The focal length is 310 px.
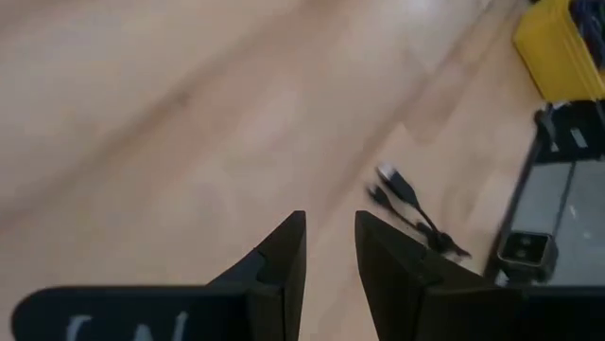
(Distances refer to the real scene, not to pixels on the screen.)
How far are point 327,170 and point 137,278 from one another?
15.1 centimetres

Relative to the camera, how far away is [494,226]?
1.233 feet

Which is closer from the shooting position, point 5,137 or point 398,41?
point 5,137

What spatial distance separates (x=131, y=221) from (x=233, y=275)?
0.14 meters

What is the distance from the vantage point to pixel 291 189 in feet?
0.76

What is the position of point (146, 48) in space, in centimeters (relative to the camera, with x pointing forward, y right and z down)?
(19.0, -10.0, -7.8)

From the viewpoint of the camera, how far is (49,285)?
0.15 m

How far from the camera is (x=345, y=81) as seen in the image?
27.6 centimetres

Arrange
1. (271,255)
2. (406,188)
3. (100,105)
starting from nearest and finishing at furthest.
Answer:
(271,255), (100,105), (406,188)

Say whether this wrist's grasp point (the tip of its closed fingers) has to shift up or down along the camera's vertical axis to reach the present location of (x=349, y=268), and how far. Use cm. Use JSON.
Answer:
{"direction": "down", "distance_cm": 5.9}

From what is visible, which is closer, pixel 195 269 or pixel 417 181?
pixel 195 269

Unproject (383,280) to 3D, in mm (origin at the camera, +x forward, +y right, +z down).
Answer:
(80, 20, 28)

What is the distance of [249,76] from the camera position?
22.5 cm

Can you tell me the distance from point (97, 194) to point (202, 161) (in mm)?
61

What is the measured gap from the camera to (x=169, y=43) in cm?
19.8

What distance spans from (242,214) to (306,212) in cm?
5.2

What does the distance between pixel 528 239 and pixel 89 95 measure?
0.43 m

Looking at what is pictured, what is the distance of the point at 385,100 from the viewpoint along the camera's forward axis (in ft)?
0.99

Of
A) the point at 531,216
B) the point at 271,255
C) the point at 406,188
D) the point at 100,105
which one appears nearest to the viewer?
the point at 271,255

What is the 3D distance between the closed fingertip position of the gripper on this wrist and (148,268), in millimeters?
125

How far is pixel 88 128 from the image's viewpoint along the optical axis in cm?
16.9

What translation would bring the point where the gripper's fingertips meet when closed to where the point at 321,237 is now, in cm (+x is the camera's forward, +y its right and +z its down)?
(13.0, 0.3, 3.1)

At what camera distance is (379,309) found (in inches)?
3.26

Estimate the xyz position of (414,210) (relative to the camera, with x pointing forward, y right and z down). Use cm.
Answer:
(30.0, 10.7, 3.7)

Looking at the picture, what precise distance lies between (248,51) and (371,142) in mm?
133

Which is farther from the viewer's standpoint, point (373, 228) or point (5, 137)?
point (5, 137)

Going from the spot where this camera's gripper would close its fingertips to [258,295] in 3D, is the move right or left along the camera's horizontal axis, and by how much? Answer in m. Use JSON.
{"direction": "left", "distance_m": 0.016}
